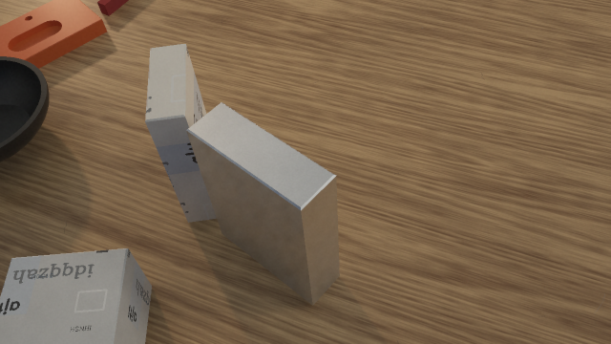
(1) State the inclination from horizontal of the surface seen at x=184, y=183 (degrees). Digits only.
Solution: 90
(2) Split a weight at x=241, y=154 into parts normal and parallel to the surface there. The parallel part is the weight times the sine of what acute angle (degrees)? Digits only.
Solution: 0
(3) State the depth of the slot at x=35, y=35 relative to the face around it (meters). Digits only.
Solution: 0.006
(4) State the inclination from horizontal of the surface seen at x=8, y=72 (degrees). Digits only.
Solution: 64
